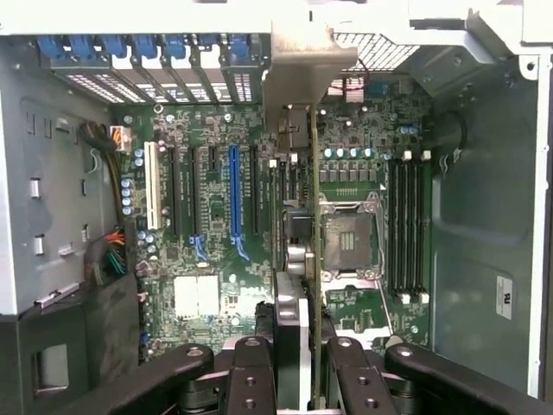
> How much distance separates the camera from point (110,250) in inches?
Its depth is about 12.0 in.
> checking depth order, point (331,335) or point (107,27) nearer the camera?
Point (331,335) is in front.
> What's the distance from my viewpoint to point (54,193) in inches?
Maybe 9.7 in.
> How much distance separates the camera from point (238,100) in inches?
It's 13.1 in away.
> For this image, is the camera closer to point (62,143) or not, when compared with point (442,289)?
yes
> Tell me how far it is between point (107,27) and point (54,193). In inches, please.
Looks like 5.0 in.
